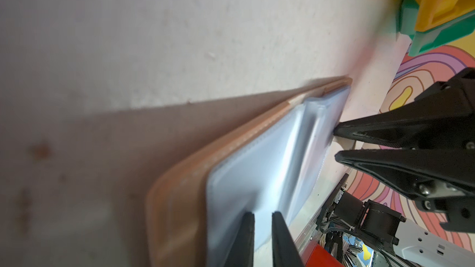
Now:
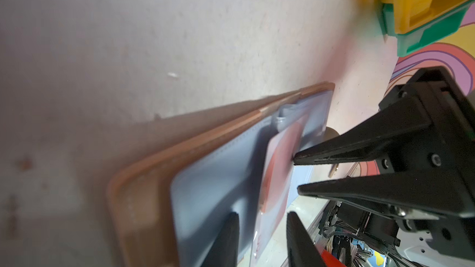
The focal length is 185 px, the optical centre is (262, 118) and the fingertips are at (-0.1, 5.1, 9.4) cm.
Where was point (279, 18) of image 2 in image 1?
[317, 0]
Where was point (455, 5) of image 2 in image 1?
out of view
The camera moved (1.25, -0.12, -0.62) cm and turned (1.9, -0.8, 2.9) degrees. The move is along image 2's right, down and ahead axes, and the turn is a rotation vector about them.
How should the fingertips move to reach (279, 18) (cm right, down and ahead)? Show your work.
Same point in image 1: (317, 0)
Lens distortion: small
Corrected for the turn = (317, 0) rotated by (-1.9, 0.8, -2.9) degrees = (313, 5)
Disparity in x = 313 - 279 = 34 px
Pixels from centre = 313 - 262 = 51 px
Depth = (focal length · move right - pixels from centre · move ahead) / disparity = (185 · 1.25 - 51 · (-0.62)) / 34 = (231.25 - (-31.62)) / 34 = 262.87 / 34 = 7.7 cm
Right of the camera ≈ 0.7 cm
Down from the camera ≈ -3.9 cm
Offset = (right, down, depth) - fingertips = (0.7, -3.9, 7.7) - (-0.1, 5.1, 9.4) = (0.8, -9.0, -1.7) cm
Is that point where the fingertips would close? no
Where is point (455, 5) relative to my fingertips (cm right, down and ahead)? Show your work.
Same point in image 1: out of view, so can't triangulate
Estimated depth ≈ 16.4 cm
Right of the camera ≈ 17.1 cm
Down from the camera ≈ -9.4 cm
Offset = (right, down, depth) - fingertips = (17.1, -9.4, 16.4) - (-0.1, 5.1, 9.4) = (17.2, -14.5, 7.0) cm
Is that point where the fingertips would close? no
